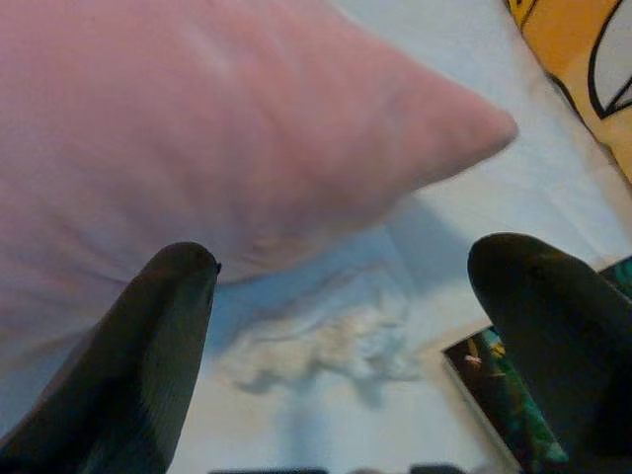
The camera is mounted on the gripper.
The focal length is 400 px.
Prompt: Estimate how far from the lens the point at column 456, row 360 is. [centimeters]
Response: ~17.4 cm

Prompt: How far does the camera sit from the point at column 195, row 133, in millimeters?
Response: ~115 mm

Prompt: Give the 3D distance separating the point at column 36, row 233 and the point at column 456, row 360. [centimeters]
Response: ~16.4 cm

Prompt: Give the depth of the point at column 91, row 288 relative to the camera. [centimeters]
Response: ~13.3 cm

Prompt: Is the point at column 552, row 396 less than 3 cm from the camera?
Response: no

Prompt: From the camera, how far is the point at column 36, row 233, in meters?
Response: ~0.114 m

